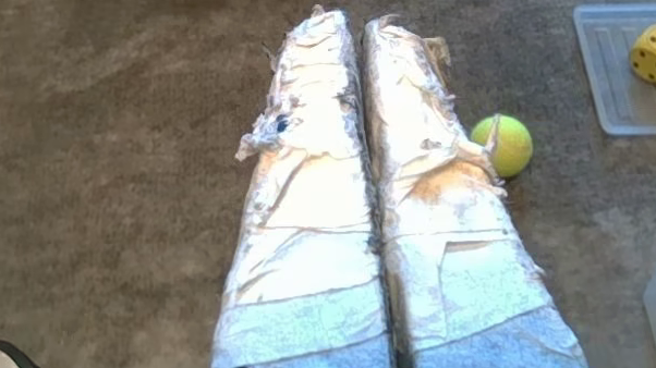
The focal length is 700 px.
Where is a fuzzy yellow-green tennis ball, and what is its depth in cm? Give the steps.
Position in the image: (513, 150)
Opposite edges: (487, 117), (524, 167)
Size in pixels = sqrt((524 - 487)^2 + (167 - 117)^2) = 62 px
Actual size: about 6.3 cm
Distance from the camera = focal length * actual size / size in pixels = 700 * 6.3 / 62 = 71.1 cm
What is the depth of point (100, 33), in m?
0.910
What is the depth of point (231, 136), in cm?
81.2
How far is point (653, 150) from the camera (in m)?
0.768
